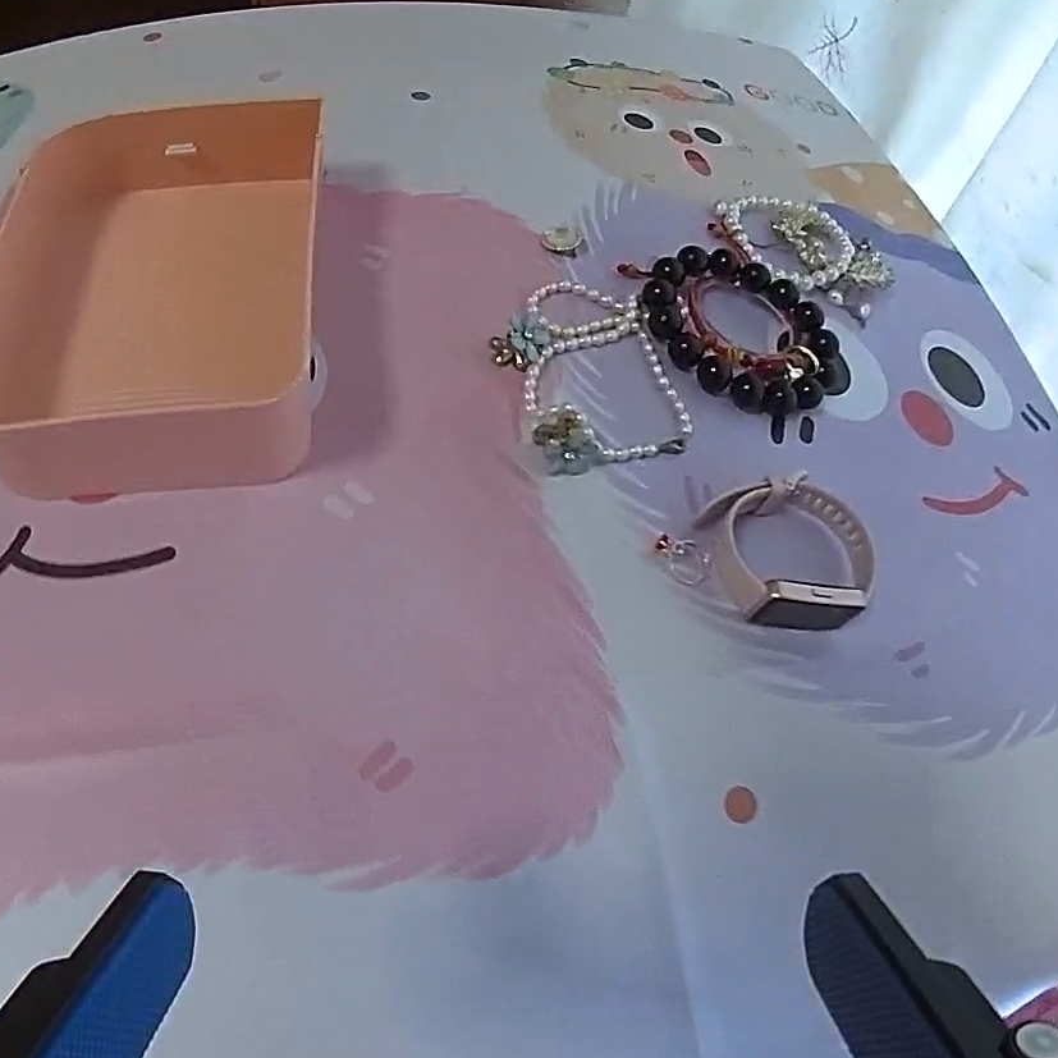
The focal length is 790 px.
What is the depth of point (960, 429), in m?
0.340
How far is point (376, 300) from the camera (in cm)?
29.7
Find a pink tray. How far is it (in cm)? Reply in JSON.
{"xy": [134, 340], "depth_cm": 26.9}
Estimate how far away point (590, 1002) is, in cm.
22.0
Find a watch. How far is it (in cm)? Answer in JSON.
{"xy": [810, 607], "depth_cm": 26.0}
